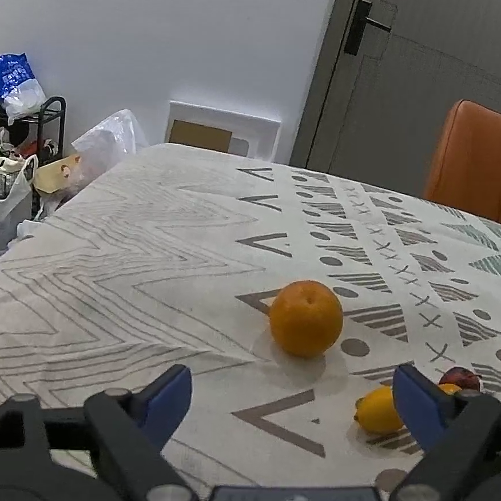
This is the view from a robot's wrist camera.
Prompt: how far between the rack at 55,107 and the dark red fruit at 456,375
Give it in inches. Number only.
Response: 73

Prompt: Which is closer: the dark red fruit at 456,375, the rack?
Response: dark red fruit

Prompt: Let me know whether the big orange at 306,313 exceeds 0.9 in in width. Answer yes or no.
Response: Yes.

